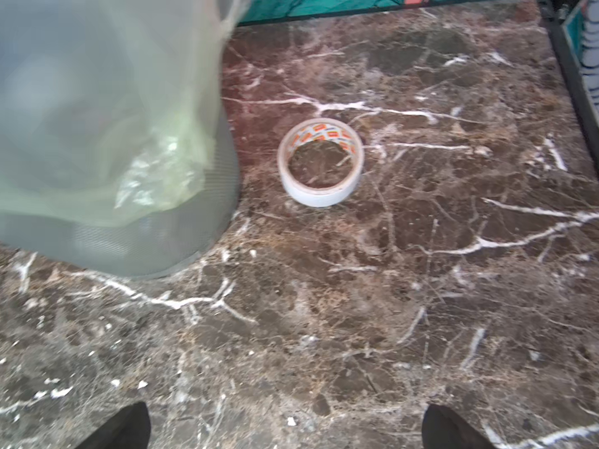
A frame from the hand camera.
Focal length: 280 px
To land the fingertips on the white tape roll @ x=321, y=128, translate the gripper 4.8 cm right, 6.8 cm up and 28.7 cm forward.
